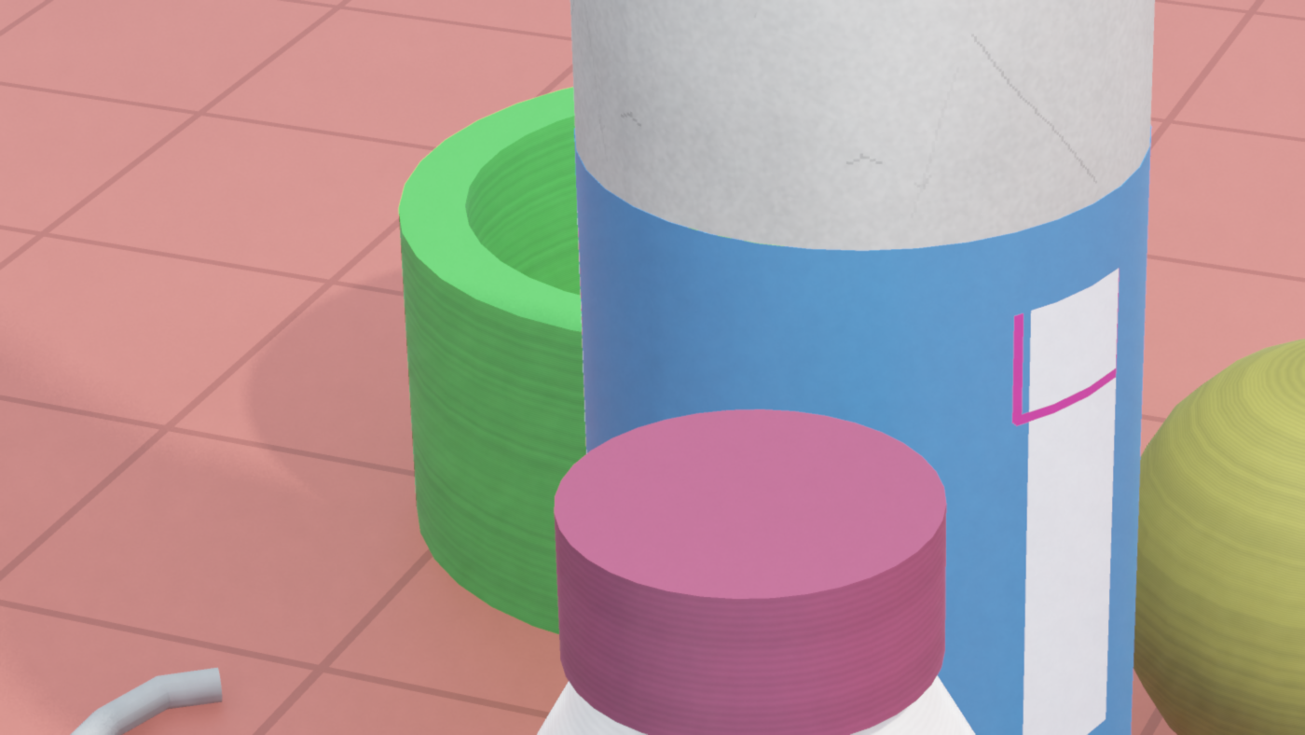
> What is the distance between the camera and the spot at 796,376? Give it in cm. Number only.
39
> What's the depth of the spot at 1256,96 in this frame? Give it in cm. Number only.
71
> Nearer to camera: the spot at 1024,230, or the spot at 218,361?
spot at 1024,230
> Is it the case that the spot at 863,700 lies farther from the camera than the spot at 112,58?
No.
